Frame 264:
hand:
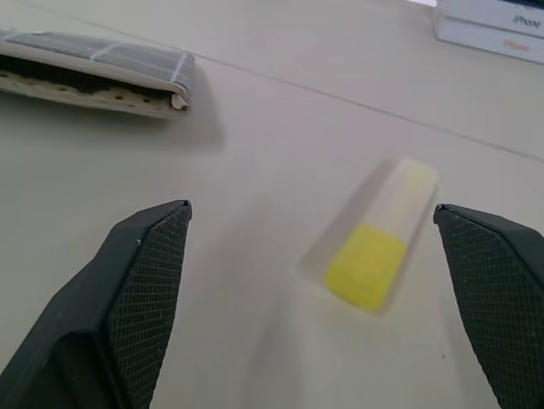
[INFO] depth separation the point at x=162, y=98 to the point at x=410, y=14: 0.33 m
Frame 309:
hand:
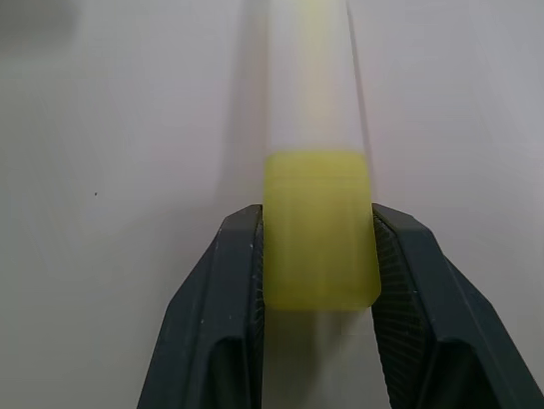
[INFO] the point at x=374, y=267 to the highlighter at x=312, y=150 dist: 0.03 m
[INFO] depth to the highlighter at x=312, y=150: 0.10 m
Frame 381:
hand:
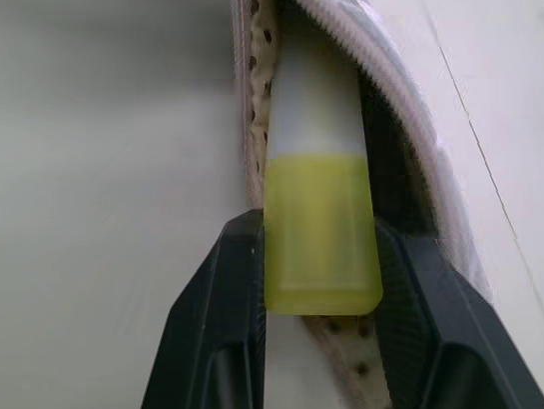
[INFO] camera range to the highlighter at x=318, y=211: 0.09 m
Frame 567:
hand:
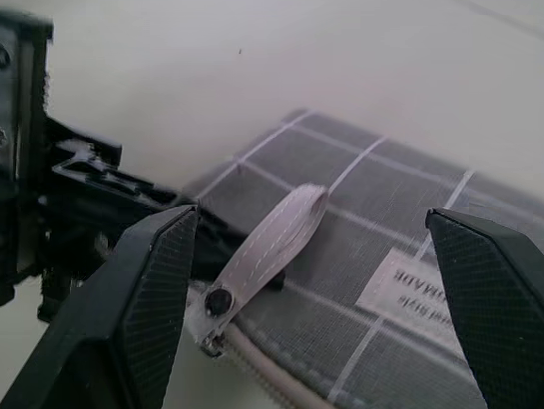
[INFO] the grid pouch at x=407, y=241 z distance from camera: 0.15 m
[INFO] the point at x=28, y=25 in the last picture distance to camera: 0.10 m
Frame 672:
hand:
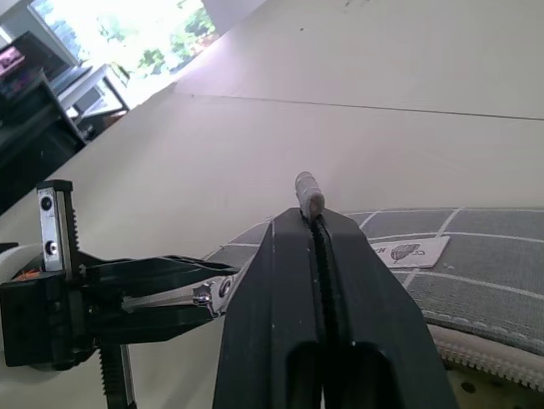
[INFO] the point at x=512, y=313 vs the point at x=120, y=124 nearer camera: the point at x=512, y=313
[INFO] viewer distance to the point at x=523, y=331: 0.10 m
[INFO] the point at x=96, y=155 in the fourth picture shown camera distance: 0.14 m
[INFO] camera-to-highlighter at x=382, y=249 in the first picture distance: 0.15 m
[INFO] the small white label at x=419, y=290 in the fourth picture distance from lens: 0.14 m
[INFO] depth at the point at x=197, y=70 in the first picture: 0.29 m
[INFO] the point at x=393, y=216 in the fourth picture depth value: 0.16 m
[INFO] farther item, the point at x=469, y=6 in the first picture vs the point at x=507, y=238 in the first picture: the point at x=469, y=6 in the first picture
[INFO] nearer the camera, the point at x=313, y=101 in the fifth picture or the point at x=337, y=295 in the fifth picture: the point at x=337, y=295 in the fifth picture
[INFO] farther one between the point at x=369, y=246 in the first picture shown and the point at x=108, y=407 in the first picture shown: the point at x=369, y=246 in the first picture shown
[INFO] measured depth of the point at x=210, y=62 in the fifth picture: 0.63 m
